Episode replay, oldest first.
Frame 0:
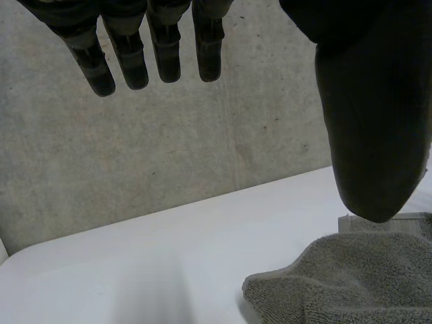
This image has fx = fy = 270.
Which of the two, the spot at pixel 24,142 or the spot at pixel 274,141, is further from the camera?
spot at pixel 274,141
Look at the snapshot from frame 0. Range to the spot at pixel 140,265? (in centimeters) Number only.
47
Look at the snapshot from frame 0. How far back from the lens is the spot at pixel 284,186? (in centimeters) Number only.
69
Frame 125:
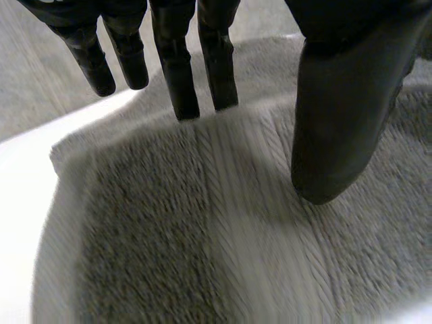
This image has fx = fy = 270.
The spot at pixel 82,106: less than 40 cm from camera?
no
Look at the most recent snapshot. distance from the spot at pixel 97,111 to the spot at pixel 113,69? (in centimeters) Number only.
14
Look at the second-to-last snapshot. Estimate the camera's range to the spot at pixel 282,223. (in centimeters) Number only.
53
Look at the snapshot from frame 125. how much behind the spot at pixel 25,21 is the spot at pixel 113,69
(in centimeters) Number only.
13
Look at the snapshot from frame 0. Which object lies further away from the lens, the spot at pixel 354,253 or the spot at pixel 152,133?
spot at pixel 152,133
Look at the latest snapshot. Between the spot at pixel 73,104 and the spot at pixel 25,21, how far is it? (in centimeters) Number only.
17
